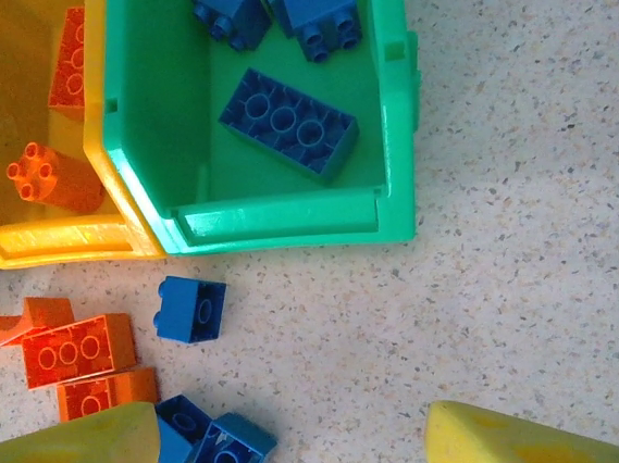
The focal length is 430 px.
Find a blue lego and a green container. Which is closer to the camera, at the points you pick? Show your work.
Blue lego: pixel (231, 462), depth ≈ 21.0 cm
Green container: pixel (211, 192), depth ≈ 24.0 cm
Comparison: 21.0 < 24.0
Answer: blue lego
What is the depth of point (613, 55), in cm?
18.9
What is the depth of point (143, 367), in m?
0.25
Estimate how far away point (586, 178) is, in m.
0.19
